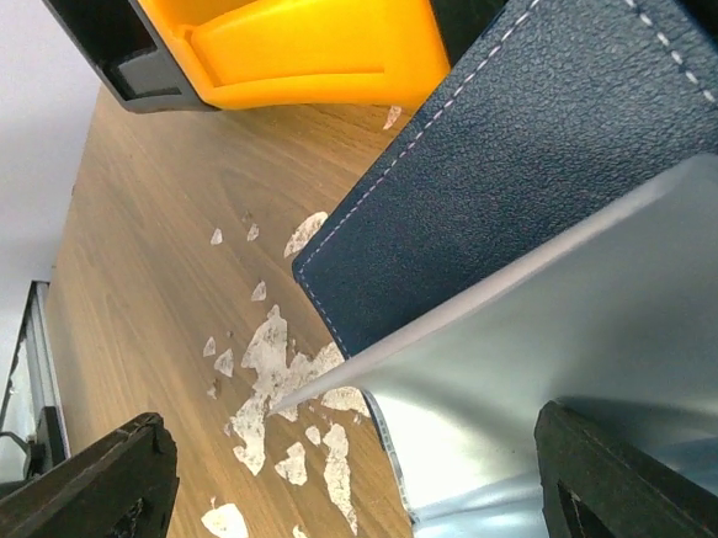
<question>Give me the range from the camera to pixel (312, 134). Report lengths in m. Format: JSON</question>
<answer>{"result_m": 0.182}</answer>
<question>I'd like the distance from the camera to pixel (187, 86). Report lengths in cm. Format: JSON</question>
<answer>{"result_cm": 18.0}</answer>
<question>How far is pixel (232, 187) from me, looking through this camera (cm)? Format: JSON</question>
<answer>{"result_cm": 22.6}</answer>
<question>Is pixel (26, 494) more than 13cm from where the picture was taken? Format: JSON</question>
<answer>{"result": false}</answer>
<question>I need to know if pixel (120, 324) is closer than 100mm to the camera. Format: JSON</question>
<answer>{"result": false}</answer>
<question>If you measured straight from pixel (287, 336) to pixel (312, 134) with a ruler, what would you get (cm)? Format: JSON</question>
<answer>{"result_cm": 7.6}</answer>
